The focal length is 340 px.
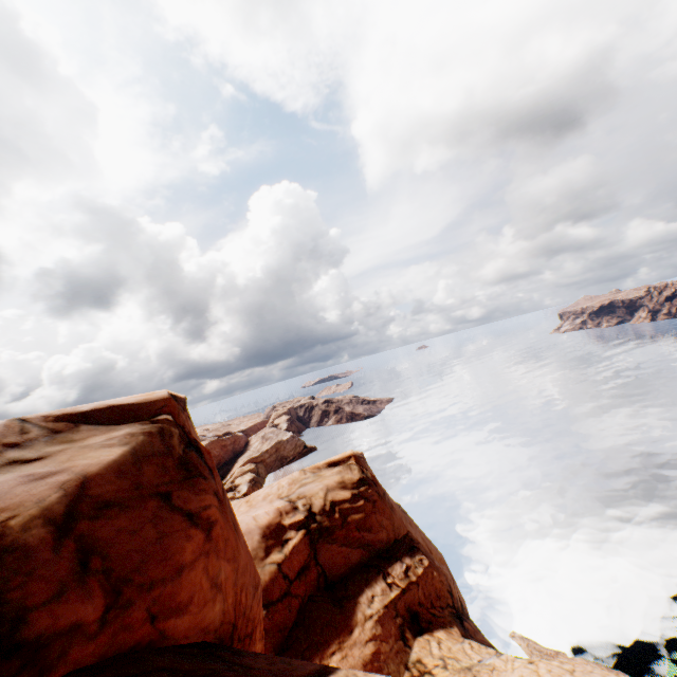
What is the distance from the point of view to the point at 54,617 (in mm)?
4430

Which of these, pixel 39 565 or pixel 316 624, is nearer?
pixel 39 565

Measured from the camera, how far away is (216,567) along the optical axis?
6711 mm

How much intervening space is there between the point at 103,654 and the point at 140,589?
77cm

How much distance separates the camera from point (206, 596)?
20.9 feet

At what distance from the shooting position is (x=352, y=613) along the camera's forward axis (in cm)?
1634

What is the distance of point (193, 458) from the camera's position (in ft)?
26.9

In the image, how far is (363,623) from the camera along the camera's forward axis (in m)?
15.9

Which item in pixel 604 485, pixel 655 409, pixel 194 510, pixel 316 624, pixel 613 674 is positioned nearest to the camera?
pixel 194 510

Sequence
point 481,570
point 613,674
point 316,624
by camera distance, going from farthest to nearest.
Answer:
point 481,570
point 316,624
point 613,674

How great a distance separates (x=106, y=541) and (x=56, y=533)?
716 millimetres

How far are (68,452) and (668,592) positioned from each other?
4486cm

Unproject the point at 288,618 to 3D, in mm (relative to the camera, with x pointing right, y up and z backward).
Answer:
(-2271, -12644, -15297)

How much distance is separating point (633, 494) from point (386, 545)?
1610 inches

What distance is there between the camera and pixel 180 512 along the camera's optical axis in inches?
268

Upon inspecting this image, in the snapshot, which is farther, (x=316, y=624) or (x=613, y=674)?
(x=316, y=624)

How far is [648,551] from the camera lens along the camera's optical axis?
3366cm

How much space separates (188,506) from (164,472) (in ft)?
3.31

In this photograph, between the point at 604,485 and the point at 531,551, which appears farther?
the point at 604,485

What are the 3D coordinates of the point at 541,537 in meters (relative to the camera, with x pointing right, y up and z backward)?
(23.69, -23.32, -39.59)

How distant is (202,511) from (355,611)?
45.8ft

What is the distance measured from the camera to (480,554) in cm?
3969

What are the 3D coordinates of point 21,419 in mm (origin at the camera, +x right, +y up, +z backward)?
(-6877, -1757, -7348)
